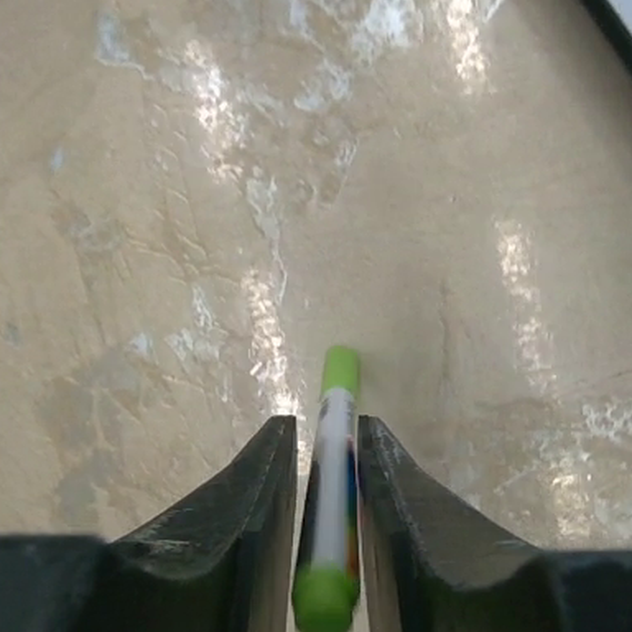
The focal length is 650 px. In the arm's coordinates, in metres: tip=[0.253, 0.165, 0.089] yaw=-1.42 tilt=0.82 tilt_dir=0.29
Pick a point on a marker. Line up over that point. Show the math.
Marker: pixel (326, 588)
Where the gripper would land: (324, 430)
Error right in the picture ≈ 0.011 m
Error up in the picture ≈ -0.011 m
Picture right, in the arm's axes = (cos(yaw), sin(yaw)) = (cos(-1.42), sin(-1.42)) = (0.150, -0.989)
Picture up, in the arm's axes = (-sin(yaw), cos(yaw)) = (0.989, 0.150)
Move = error right × picture right + error up × picture up = 0.011 × (0.150, -0.989) + (-0.011) × (0.989, 0.150) = (-0.009, -0.013) m
Target = tip + move = (0.253, 0.165) + (-0.009, -0.013) = (0.244, 0.152) m
Length of the move = √((-0.009)² + (-0.013)²) = 0.016 m
Lined up already (within 0.02 m)? 0.016 < 0.02, so yes
